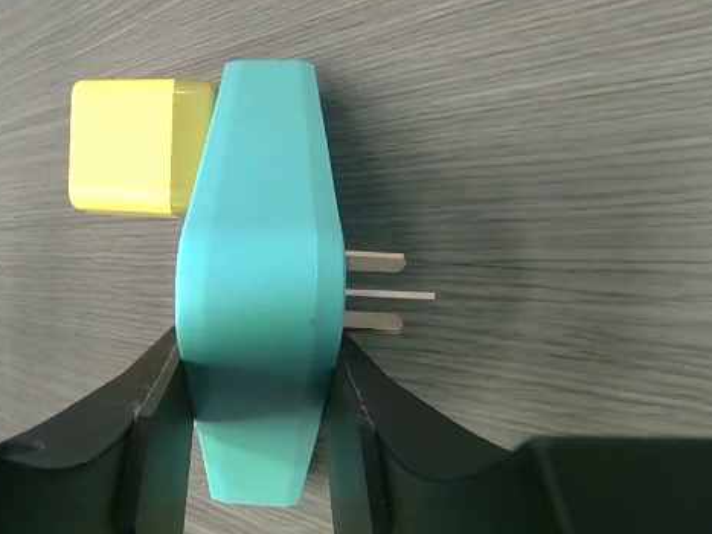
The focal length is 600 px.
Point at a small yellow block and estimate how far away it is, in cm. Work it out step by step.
Position in the image: (130, 148)
Opposite edges: (139, 214), (144, 80)
Apparent size = √((144 − 139)² + (214 − 80)²) = 134 px
Actual size ≈ 4.0 cm
Distance from the camera = focal length × actual size ÷ apparent size = 600 × 4.0 ÷ 134 = 17.9 cm
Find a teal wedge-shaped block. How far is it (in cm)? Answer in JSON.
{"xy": [253, 255], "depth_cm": 11.2}
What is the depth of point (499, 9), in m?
0.173
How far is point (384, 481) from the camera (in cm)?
7.4
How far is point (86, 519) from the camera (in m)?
0.061
